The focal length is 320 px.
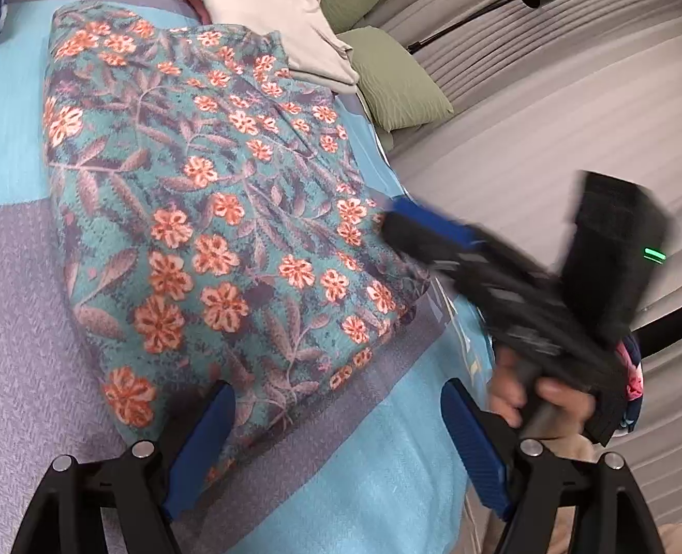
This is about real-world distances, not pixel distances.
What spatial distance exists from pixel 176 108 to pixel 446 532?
13.98 inches

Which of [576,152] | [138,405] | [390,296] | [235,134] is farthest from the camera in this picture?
[576,152]

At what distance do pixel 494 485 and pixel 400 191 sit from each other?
0.672 m

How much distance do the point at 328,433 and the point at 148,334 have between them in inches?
4.66

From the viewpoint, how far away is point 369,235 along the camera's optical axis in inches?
8.88

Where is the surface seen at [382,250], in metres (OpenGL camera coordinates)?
(0.030, 0.019, -0.228)

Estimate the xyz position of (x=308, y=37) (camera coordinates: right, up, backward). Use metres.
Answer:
(-0.040, 0.314, -0.330)

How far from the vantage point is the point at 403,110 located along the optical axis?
3.280ft

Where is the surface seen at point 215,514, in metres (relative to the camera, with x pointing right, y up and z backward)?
(-0.053, -0.099, -0.099)

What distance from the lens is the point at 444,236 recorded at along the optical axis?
0.159m

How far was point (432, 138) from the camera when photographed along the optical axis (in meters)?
1.193

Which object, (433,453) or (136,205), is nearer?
(136,205)

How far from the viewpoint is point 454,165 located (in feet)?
3.830

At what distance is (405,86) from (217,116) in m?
1.048

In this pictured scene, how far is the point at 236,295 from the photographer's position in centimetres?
13.5

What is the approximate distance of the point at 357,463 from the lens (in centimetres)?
16.9

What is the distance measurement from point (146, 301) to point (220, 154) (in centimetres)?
9.5

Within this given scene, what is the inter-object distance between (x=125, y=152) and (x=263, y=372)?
11.9 cm

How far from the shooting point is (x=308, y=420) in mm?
166

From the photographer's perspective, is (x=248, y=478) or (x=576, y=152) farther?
(x=576, y=152)

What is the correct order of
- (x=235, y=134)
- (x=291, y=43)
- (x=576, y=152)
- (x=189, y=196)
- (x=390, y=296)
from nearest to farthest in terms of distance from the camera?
(x=189, y=196) < (x=235, y=134) < (x=390, y=296) < (x=291, y=43) < (x=576, y=152)

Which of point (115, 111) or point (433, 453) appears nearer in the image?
point (115, 111)

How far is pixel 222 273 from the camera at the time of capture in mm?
134
